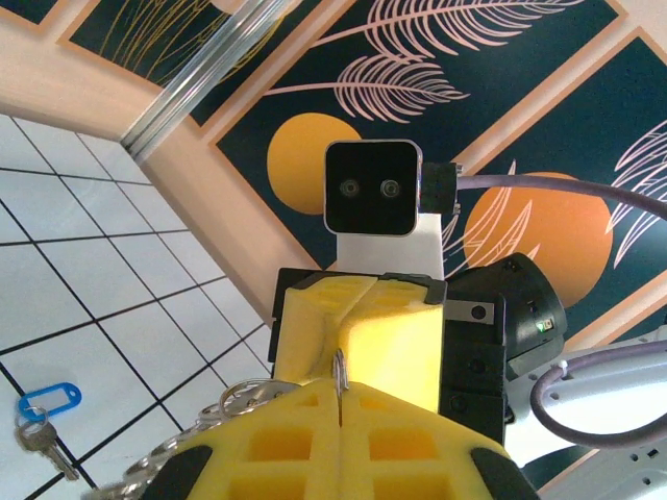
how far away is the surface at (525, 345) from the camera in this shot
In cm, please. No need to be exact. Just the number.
24

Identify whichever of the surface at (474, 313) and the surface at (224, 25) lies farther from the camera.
surface at (224, 25)

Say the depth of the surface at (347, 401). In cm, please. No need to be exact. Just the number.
8

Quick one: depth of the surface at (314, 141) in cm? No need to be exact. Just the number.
72

